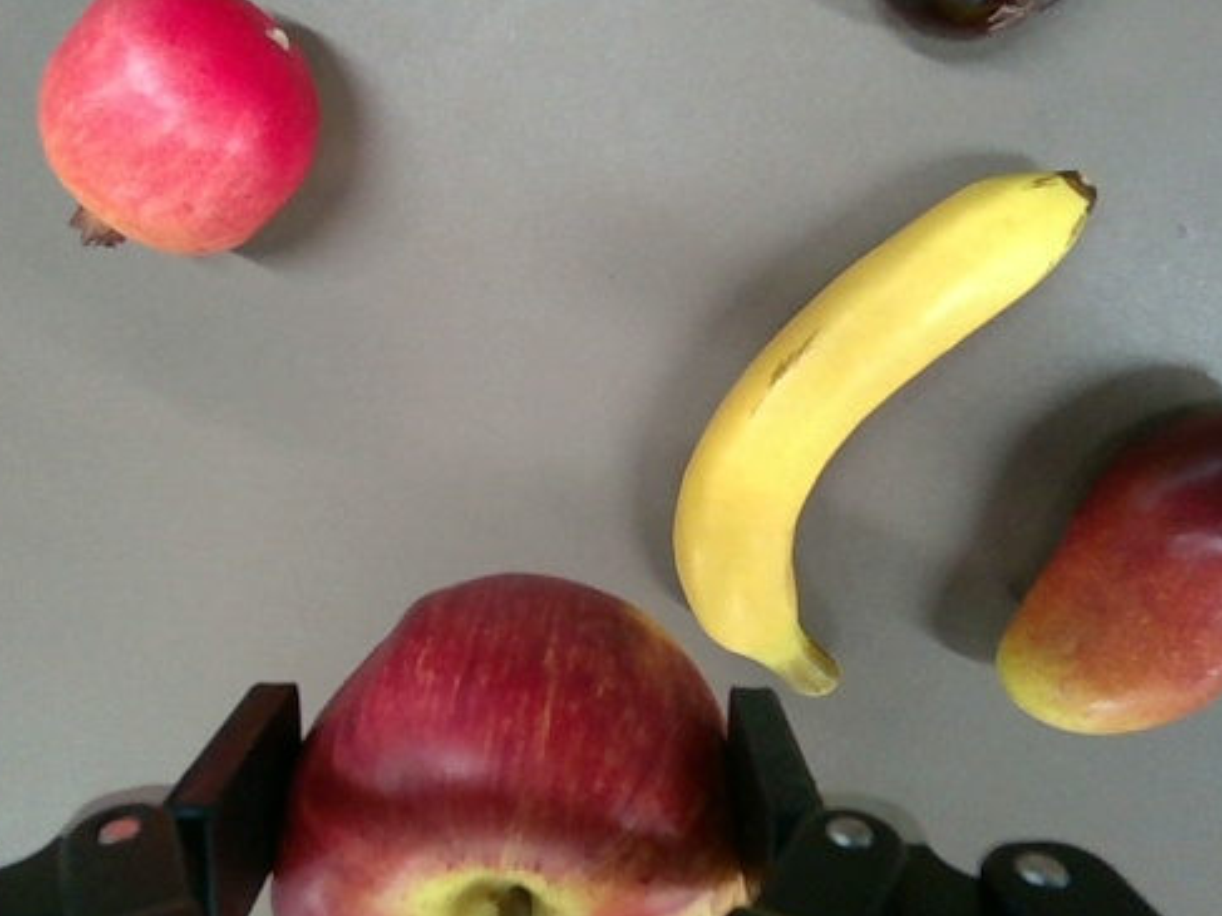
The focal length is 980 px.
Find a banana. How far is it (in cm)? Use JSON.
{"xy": [974, 252], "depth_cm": 27.8}
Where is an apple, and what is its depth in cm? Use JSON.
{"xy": [510, 804], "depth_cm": 12.5}
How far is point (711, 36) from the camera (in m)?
0.304
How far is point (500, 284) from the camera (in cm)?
33.2
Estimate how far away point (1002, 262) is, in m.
0.277
